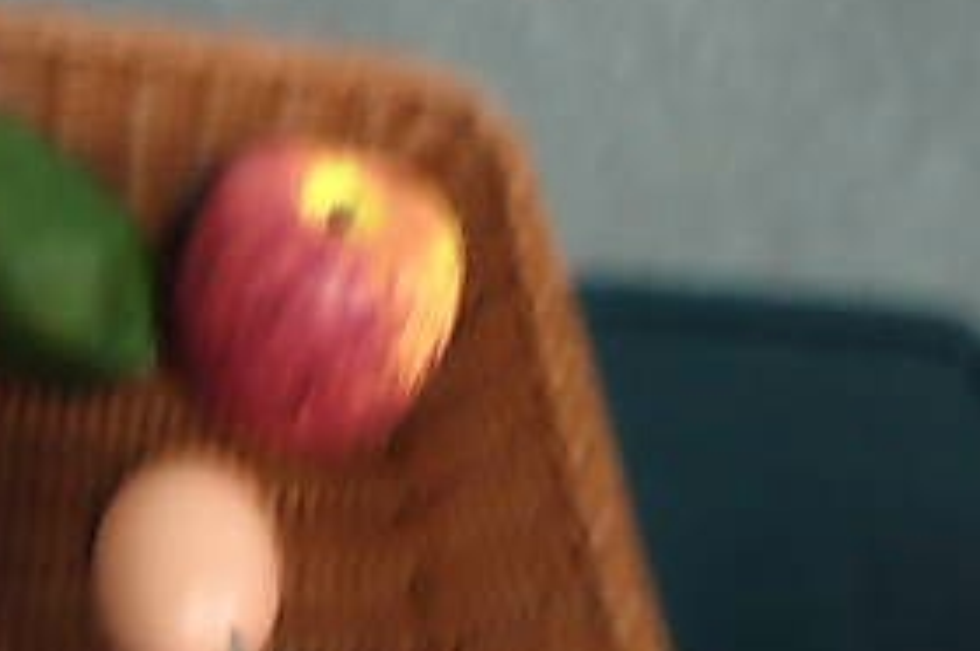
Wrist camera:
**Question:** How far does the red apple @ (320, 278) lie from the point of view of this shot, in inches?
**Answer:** Roughly 14.4 in from the viewpoint.

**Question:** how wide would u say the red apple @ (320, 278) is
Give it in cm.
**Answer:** The red apple @ (320, 278): about 6.7 cm.

